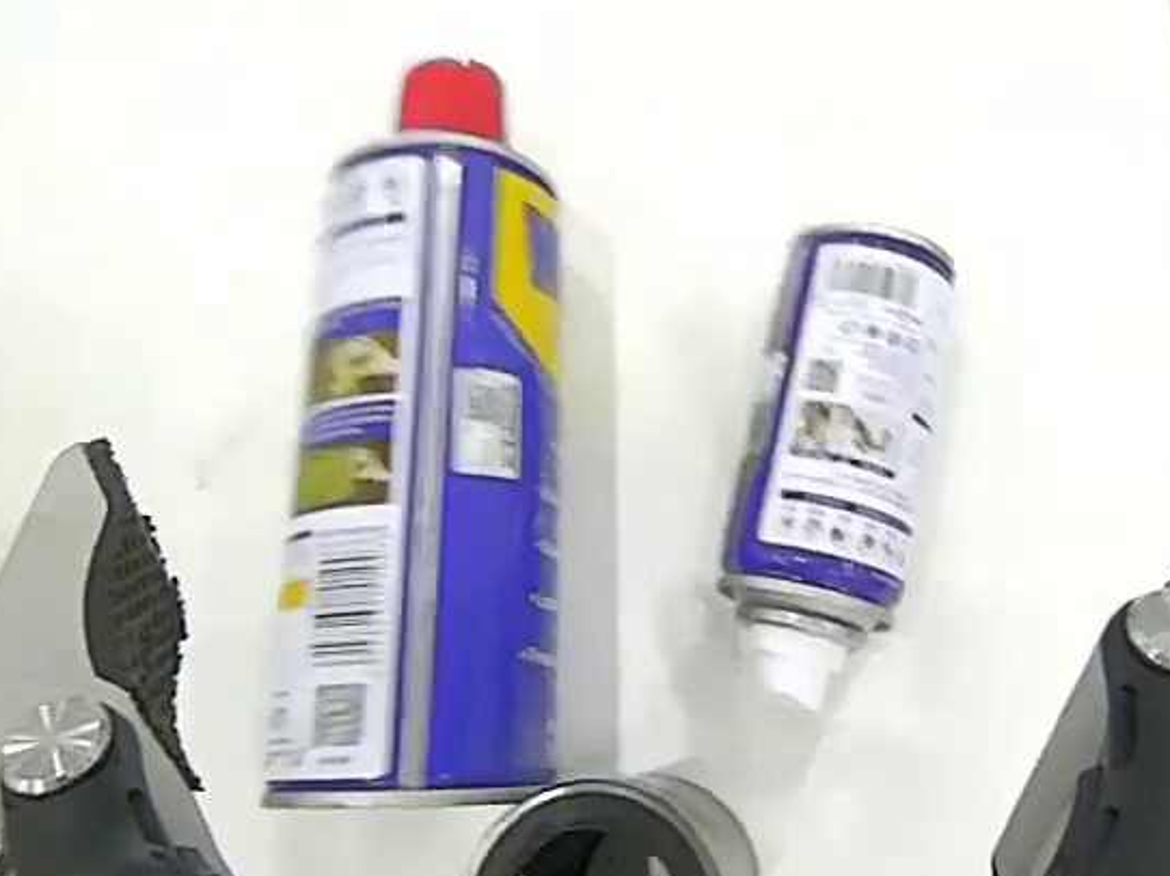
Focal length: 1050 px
the small can near (845, 443) longest dimension (inches): 4
